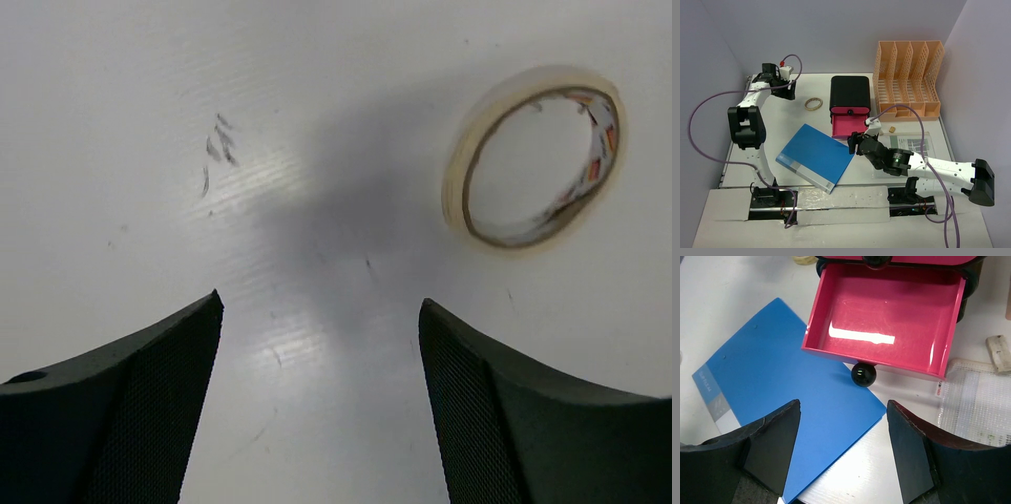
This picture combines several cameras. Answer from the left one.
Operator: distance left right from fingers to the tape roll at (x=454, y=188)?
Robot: 6.6 cm to the right
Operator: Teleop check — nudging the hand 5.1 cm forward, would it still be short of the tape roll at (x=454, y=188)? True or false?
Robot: true
